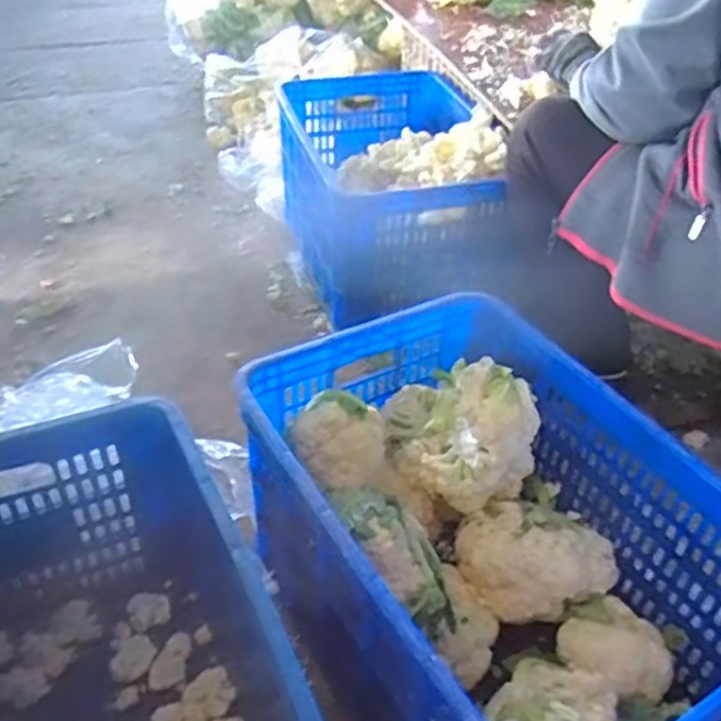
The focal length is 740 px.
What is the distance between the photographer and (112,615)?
826mm

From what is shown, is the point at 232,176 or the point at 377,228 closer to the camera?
the point at 377,228

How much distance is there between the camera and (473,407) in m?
0.847

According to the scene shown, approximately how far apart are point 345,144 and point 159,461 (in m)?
0.940

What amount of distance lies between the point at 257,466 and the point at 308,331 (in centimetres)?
51.6

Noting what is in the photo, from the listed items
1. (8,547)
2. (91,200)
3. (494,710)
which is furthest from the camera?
(91,200)

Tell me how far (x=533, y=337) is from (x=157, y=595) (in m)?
0.511

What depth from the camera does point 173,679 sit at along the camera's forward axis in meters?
0.775

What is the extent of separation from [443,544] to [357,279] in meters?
0.456

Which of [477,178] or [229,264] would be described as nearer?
[477,178]

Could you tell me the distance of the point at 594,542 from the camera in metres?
0.811

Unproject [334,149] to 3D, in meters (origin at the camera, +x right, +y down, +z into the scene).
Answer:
(-0.052, -0.424, 1.490)

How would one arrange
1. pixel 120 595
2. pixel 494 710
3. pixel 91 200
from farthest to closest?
pixel 91 200, pixel 120 595, pixel 494 710

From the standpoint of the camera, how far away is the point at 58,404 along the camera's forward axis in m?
0.866

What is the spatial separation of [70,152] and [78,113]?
244 mm

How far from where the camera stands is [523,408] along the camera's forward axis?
842 mm

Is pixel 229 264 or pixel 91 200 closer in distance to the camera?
pixel 229 264

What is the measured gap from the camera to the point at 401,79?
1441 mm

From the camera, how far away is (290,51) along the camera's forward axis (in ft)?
5.577

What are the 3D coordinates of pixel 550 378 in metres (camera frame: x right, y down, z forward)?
(0.218, 0.021, 0.849)

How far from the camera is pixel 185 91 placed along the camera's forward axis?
1964 millimetres

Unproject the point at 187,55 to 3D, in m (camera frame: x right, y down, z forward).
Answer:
(-0.486, -0.856, 2.080)

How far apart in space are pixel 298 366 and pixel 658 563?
17.26 inches
